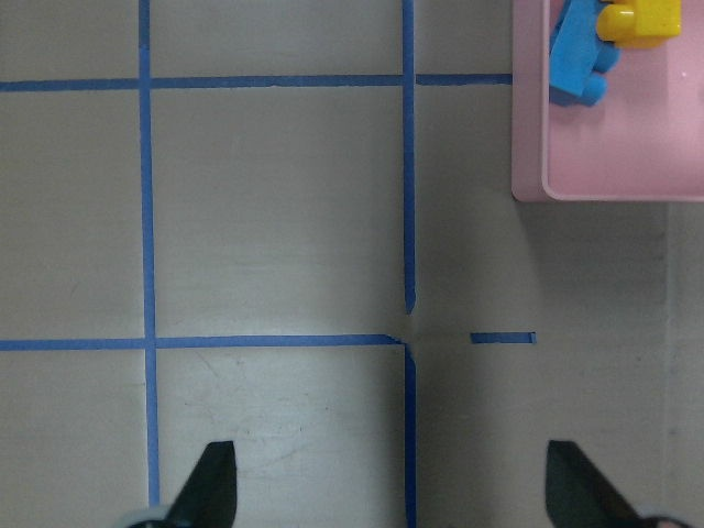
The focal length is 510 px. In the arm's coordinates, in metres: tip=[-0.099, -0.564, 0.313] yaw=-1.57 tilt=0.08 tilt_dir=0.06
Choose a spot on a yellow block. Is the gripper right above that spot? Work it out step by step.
Yellow block: at (629, 22)
Going straight down, the gripper lands at: (370, 318)
Error right in the image: about 0.208 m
Error up in the image: about 0.243 m
Image right, in the arm's axes = (cos(yaw), sin(yaw)) = (cos(-1.57), sin(-1.57)) = (0.001, -1.000)
Image up, in the arm's axes = (-sin(yaw), cos(yaw)) = (1.000, 0.001)
Move = error right * image right + error up * image up = 0.208 * (0.001, -1.000) + 0.243 * (1.000, 0.001) = (0.243, -0.208) m
New position = tip + move = (-0.099, -0.564) + (0.243, -0.208) = (0.144, -0.772) m
Distance to move = sqrt(0.243^2 + (-0.208)^2) = 0.320 m
Lined up (within 0.02 m)? 0.320 >= 0.02, so no
